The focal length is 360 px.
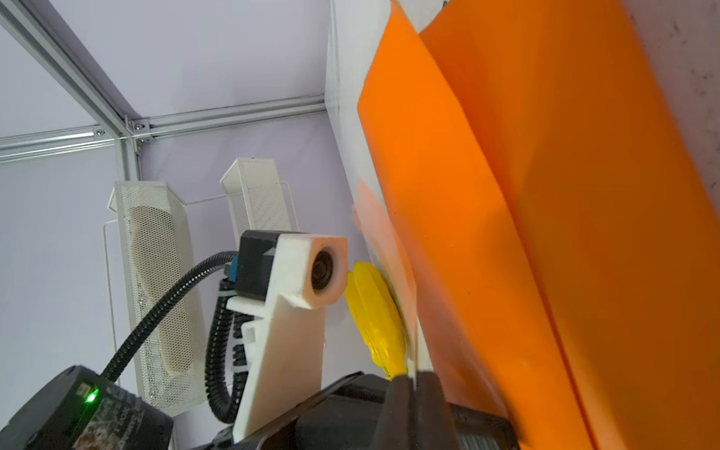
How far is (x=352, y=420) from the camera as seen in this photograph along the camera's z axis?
0.15 meters

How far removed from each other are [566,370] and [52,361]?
0.80 meters

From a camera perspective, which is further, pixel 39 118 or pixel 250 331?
pixel 39 118

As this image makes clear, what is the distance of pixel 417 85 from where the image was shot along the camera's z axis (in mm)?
125

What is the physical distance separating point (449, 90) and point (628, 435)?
10.2 cm

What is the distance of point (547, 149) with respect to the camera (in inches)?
3.81

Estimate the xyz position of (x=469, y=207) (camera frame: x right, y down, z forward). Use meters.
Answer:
(0.038, -0.006, 0.119)

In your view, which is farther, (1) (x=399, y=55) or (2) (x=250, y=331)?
(2) (x=250, y=331)

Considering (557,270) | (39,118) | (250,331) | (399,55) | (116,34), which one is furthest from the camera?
(39,118)

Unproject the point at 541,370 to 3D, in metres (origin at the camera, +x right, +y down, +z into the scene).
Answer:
(0.055, 0.041, 0.106)

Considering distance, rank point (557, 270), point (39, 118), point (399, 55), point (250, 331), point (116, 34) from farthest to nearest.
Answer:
point (39, 118) → point (116, 34) → point (250, 331) → point (399, 55) → point (557, 270)

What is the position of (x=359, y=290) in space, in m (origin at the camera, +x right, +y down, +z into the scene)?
(0.005, 0.094, 0.582)

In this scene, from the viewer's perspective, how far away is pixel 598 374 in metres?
0.09

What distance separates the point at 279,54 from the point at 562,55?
0.66 m

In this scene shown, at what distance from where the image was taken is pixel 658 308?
91 millimetres

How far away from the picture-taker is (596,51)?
0.10 m

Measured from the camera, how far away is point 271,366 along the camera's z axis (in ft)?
0.57

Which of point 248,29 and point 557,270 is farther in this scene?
point 248,29

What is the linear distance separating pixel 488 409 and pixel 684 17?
15.7 cm

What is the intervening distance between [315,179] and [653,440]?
742mm

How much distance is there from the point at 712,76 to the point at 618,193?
54 mm

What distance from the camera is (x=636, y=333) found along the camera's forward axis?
90 millimetres

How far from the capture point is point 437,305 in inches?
6.87
